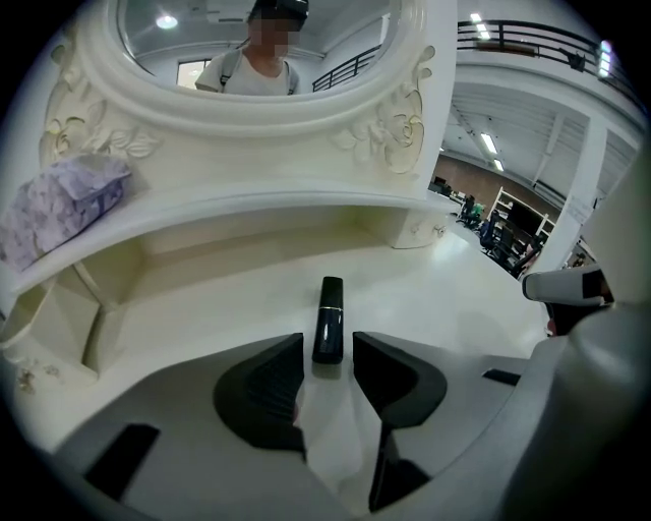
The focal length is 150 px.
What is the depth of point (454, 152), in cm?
359.7
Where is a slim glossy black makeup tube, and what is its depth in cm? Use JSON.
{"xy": [329, 315], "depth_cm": 12.2}
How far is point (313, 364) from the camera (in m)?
0.098
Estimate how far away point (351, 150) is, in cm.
21.4
